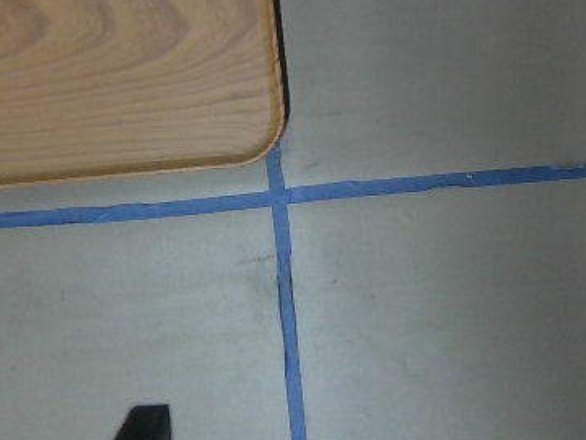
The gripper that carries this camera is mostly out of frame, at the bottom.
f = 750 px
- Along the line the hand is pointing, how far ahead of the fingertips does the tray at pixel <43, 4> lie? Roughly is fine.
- Roughly 34 cm ahead of the tips.
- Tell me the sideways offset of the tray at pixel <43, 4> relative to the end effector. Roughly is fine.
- About 20 cm to the left.
